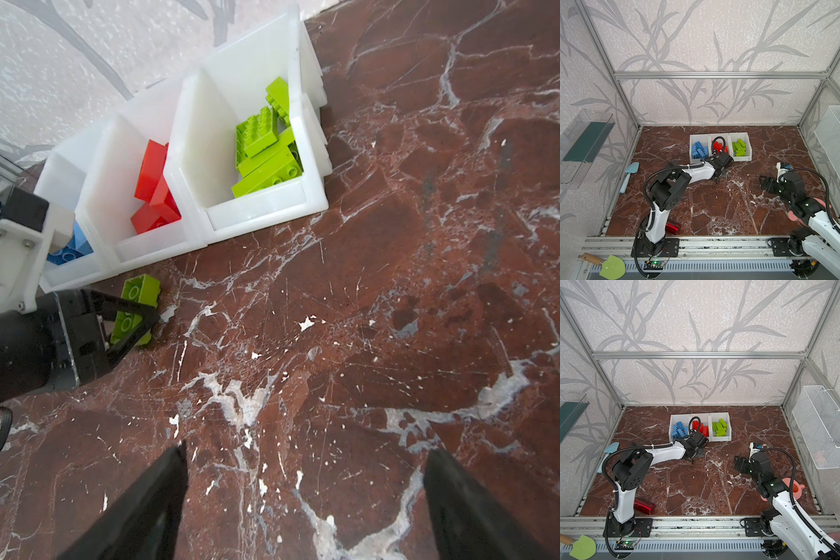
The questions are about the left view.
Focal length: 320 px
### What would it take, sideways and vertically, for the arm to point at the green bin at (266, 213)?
Go 2.5 cm to the left and 1.7 cm up.

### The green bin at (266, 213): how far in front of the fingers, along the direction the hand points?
Estimated 19.9 cm.

